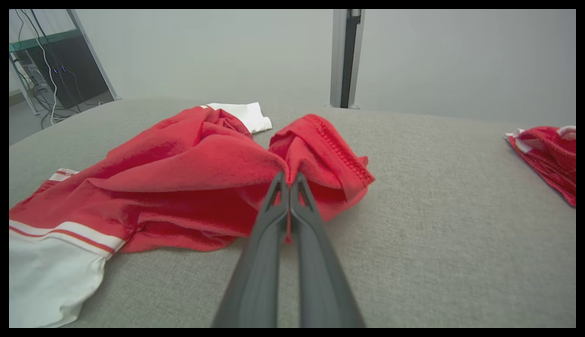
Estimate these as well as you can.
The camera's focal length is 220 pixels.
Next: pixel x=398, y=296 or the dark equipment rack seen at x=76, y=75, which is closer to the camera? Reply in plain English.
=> Looking at pixel x=398, y=296 and the dark equipment rack seen at x=76, y=75, the camera sits closer to pixel x=398, y=296.
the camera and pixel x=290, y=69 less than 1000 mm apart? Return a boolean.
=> True
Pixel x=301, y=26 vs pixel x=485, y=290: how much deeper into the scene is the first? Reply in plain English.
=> Compared with pixel x=485, y=290, pixel x=301, y=26 is farther from the lens by 460 mm.
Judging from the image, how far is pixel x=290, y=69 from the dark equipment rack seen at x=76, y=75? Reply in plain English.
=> The 3D distance between pixel x=290, y=69 and the dark equipment rack seen at x=76, y=75 comes to 2159 mm.
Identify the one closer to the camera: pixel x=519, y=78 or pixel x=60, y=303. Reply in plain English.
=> Out of pixel x=519, y=78 and pixel x=60, y=303, closest to the camera is pixel x=60, y=303.
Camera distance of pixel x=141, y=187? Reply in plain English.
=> The distance between the lens and pixel x=141, y=187 is 163 mm.
